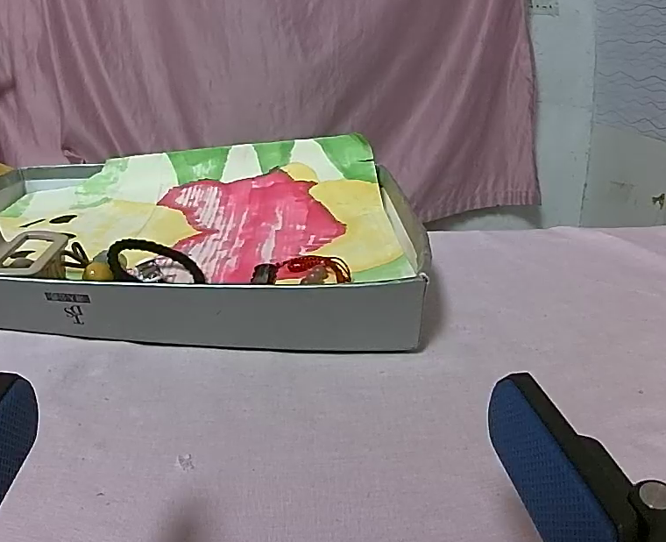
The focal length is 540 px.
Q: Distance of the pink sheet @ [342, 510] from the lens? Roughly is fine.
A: approx. 6 in
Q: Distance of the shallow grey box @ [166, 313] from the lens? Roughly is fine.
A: approx. 9 in
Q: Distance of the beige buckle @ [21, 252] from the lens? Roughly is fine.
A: approx. 10 in
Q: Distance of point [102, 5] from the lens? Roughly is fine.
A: approx. 47 in
